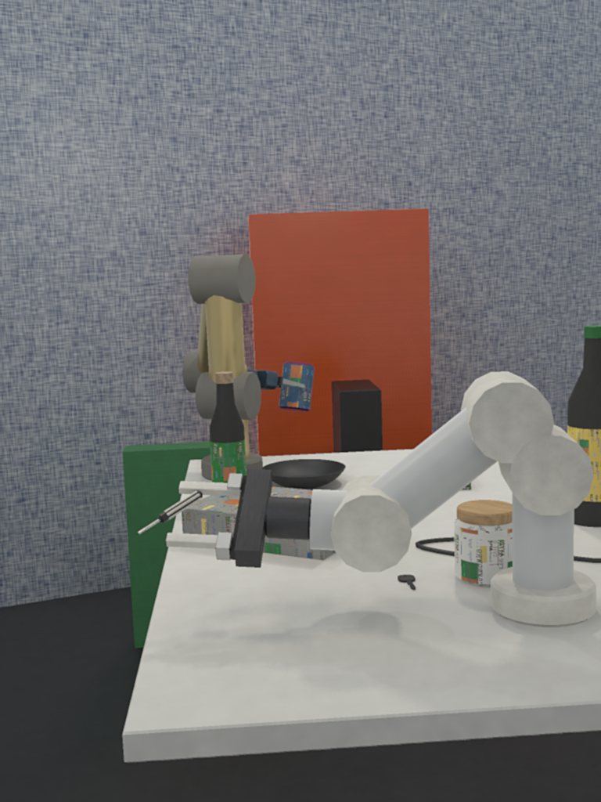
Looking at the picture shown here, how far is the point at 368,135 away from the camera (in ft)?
13.30

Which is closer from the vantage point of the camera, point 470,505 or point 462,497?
point 470,505

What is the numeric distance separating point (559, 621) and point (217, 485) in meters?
0.43

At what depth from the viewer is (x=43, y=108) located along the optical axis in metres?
3.55

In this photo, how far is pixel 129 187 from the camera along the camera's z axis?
3.70 metres

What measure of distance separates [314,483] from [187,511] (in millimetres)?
348

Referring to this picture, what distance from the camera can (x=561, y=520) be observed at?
1045 mm

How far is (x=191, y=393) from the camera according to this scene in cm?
390.1

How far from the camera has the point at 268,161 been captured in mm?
3903

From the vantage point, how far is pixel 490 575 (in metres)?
1.16

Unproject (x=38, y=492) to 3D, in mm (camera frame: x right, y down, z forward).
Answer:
(-1043, 363, 3717)

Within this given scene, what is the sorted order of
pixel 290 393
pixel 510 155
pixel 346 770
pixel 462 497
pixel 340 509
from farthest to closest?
pixel 510 155
pixel 346 770
pixel 290 393
pixel 462 497
pixel 340 509

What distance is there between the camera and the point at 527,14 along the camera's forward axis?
14.024 feet

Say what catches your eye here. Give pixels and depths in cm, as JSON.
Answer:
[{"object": "key", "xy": [408, 580], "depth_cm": 119.6}, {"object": "screwdriver", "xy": [176, 509], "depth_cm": 110.9}]

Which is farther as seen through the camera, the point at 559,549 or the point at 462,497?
the point at 462,497

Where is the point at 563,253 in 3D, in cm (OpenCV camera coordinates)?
(126.9, -71.3, 450.7)

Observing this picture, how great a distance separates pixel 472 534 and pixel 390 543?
0.16 meters

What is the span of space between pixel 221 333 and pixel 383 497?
80.5 centimetres
